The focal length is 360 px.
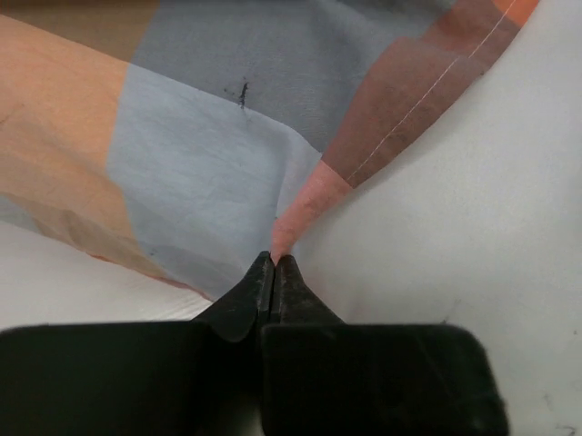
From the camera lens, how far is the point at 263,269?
0.124 metres

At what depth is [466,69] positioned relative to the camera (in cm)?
19.9

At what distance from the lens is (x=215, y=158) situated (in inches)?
7.93

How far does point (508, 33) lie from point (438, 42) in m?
0.039

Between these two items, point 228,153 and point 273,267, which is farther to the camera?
point 228,153

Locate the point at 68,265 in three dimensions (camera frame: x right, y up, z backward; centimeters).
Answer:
(-17.0, -2.8, -26.3)

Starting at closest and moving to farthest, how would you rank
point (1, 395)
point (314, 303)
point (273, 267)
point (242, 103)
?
1. point (1, 395)
2. point (314, 303)
3. point (273, 267)
4. point (242, 103)

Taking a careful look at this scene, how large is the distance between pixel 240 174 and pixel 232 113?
0.113ft

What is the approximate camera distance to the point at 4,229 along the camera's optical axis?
271 millimetres

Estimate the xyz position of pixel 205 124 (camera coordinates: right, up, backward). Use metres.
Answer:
(-0.050, 0.058, -0.199)

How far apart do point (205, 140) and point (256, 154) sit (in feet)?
0.101

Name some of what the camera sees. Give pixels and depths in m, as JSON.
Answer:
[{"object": "pillowcase", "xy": [210, 146], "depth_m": 0.201}]

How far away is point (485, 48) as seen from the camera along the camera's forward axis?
0.200 meters

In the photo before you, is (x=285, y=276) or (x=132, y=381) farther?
(x=285, y=276)

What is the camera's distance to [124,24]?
0.201m

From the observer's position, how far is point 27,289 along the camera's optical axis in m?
0.259

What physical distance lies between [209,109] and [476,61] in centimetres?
15.4

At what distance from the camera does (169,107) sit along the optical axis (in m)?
0.198
